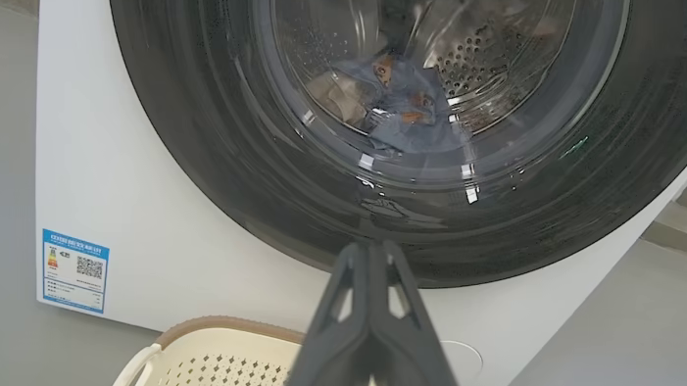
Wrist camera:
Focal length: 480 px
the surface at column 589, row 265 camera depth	0.475 m.
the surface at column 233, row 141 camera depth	0.385 m.
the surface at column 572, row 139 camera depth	0.376 m.
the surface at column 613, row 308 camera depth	0.904 m.
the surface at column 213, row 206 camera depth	0.459 m.
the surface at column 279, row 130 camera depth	0.396 m.
